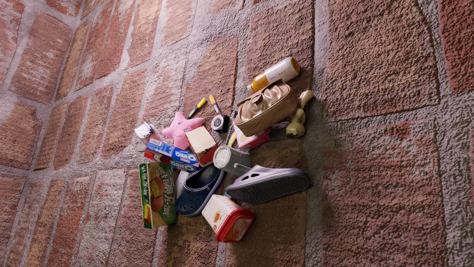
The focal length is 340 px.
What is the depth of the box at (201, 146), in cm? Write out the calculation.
Edge pixels: (193, 129), (212, 162)
Physical span across the view ≈ 13.8 cm
Span in pixels = √((212 − 193)² + (162 − 129)²) = 38 px
Distance = focal length × physical span / span in pixels = 340 × 13.8 / 38 = 123.5 cm
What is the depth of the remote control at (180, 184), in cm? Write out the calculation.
Edge pixels: (187, 172), (175, 198)
Physical span across the view ≈ 11.2 cm
Span in pixels = √((187 − 175)² + (198 − 172)²) = 29 px
Distance = focal length × physical span / span in pixels = 340 × 11.2 / 29 = 131.3 cm
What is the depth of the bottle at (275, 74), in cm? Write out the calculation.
Edge pixels: (248, 90), (298, 64)
Physical span across the view ≈ 19.0 cm
Span in pixels = √((298 − 248)² + (90 − 64)²) = 56 px
Distance = focal length × physical span / span in pixels = 340 × 19.0 / 56 = 115.4 cm
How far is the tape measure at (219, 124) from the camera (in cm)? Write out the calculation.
Edge pixels: (220, 114), (220, 132)
Physical span across the view ≈ 6.8 cm
Span in pixels = 132 − 114 = 18 px
Distance = focal length × physical span / span in pixels = 340 × 6.8 / 18 = 128.4 cm
